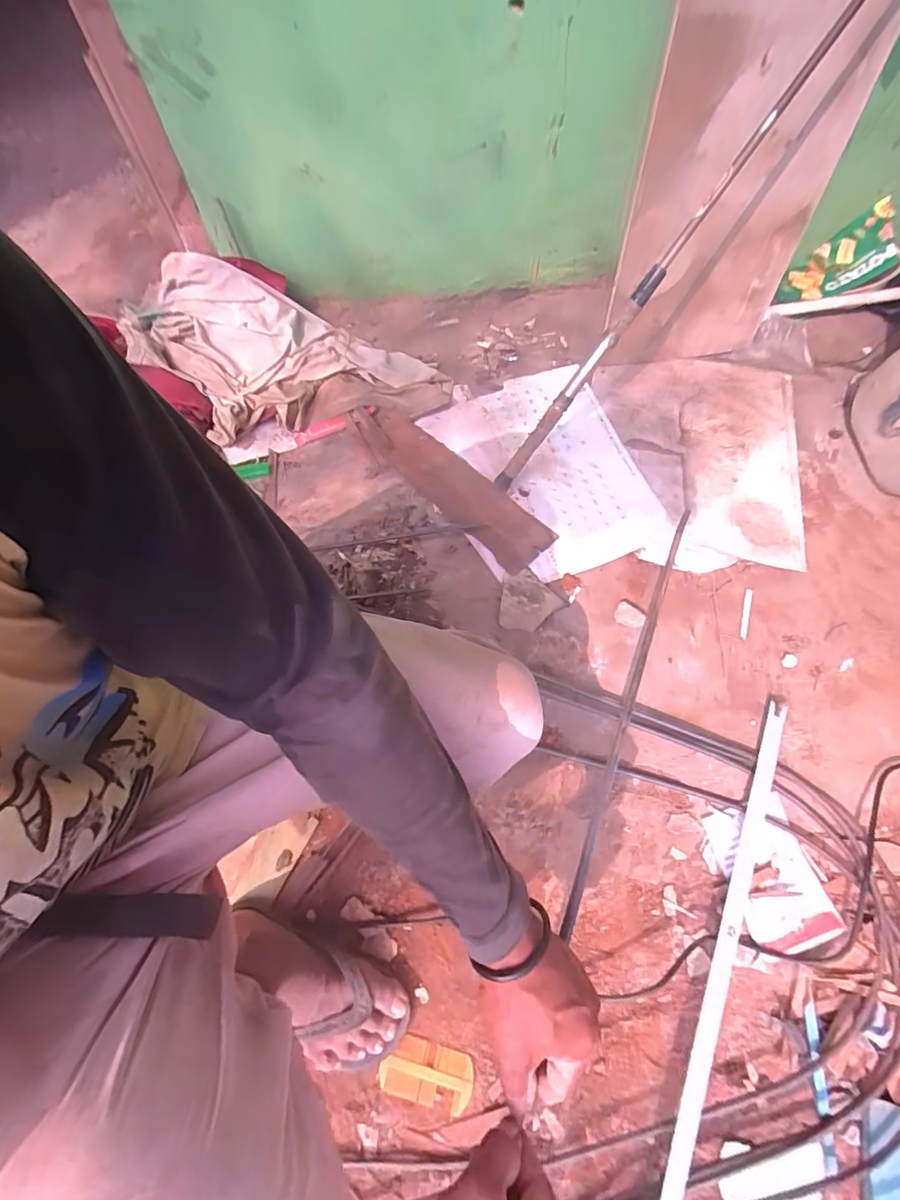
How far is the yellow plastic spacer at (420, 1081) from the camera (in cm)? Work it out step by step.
Endpoints: (381, 1063), (472, 1095)
Real size ≈ 11.0 cm
Size in the image = √((472 − 381)² + (1095 − 1063)²) = 96 px
Focal length ≈ 490 px
Distance from the camera = focal length × real size / size in the image = 490 × 11.0 / 96 = 56.1 cm
